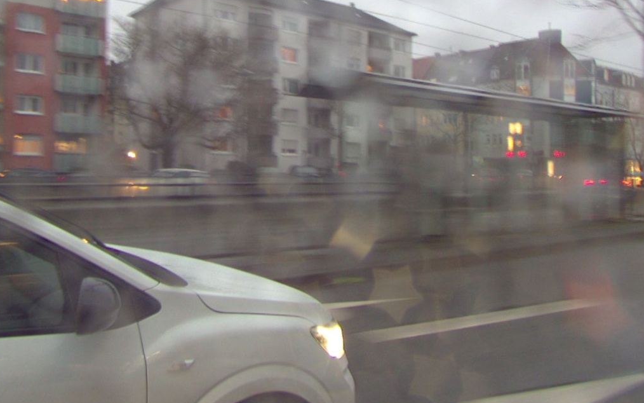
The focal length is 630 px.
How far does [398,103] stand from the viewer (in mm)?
9791

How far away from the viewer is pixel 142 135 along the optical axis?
1851 inches

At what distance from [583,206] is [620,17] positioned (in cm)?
655

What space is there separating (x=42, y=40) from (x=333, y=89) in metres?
34.9

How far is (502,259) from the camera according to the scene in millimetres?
9476

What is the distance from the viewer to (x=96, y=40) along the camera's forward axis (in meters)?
41.8

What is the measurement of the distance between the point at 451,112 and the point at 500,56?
85.0 feet

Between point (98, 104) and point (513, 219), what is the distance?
36.2 meters

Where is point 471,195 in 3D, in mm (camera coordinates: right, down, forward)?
(2533, -132, 11352)

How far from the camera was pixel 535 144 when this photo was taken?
12.7m

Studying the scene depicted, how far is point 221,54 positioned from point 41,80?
40.3 feet

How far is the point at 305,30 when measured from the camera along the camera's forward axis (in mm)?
56148

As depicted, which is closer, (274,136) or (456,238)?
(456,238)

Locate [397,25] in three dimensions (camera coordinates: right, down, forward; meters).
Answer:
(7.62, -17.52, 65.12)

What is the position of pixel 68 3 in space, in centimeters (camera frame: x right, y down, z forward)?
(-1737, -1299, 4007)

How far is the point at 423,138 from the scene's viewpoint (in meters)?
11.4

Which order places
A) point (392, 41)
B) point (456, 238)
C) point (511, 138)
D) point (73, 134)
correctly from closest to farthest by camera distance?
point (456, 238)
point (511, 138)
point (73, 134)
point (392, 41)

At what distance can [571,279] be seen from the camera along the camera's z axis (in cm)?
794

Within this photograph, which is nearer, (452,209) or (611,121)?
(452,209)

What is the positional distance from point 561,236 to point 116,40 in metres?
40.5

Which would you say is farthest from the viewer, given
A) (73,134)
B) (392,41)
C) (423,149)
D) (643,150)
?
(392,41)

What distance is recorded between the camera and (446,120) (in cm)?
1121

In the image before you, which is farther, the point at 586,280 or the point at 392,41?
the point at 392,41
